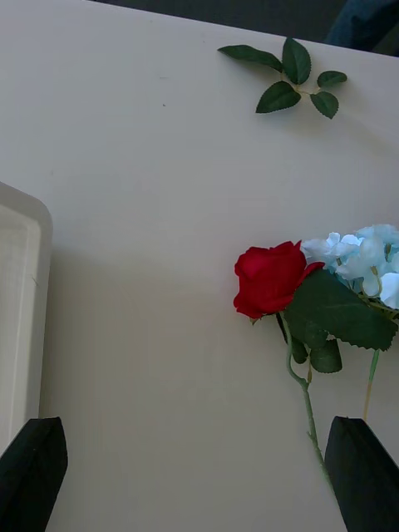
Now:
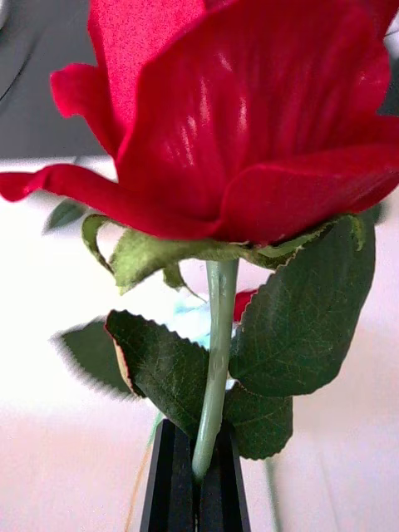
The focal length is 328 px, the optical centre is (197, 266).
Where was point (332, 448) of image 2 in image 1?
out of view
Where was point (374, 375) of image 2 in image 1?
out of view
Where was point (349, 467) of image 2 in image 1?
out of view
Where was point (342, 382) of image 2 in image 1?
out of view
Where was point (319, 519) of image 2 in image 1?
out of view
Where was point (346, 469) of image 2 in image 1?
out of view
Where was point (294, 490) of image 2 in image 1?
out of view
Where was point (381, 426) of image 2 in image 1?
out of view
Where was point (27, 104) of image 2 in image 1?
out of view
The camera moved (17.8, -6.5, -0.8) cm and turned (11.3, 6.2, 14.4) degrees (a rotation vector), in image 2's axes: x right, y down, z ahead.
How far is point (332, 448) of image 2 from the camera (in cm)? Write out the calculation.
Same point in image 1: out of view, so can't triangulate
Estimated depth ≈ 39.5 cm
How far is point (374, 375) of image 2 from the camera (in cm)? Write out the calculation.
Same point in image 1: out of view, so can't triangulate
Estimated depth ≈ 43.3 cm
